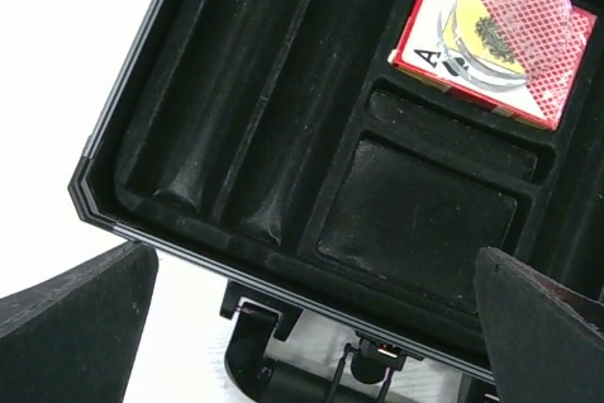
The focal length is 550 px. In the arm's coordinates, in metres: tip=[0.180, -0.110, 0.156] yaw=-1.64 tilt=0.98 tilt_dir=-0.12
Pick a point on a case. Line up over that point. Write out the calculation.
Case: pixel (284, 162)
Going straight down, the gripper lands at: (305, 251)
Offset right in the picture ~ -0.010 m
Offset up in the picture ~ 0.046 m
Picture right, in the arm's axes = (cos(yaw), sin(yaw)) = (cos(-1.64), sin(-1.64)) = (-0.069, -0.998)
Picture up, in the arm's axes = (-sin(yaw), cos(yaw)) = (0.998, -0.069)
Move = offset right * picture right + offset up * picture up = -0.010 * (-0.069, -0.998) + 0.046 * (0.998, -0.069) = (0.047, 0.007) m
Goal = tip + move = (0.180, -0.110) + (0.047, 0.007) = (0.227, -0.103) m
Distance to move = sqrt(0.047**2 + 0.007**2) = 0.048 m
Lined up to begin with (within 0.02 m)? 0.048 >= 0.02, so no
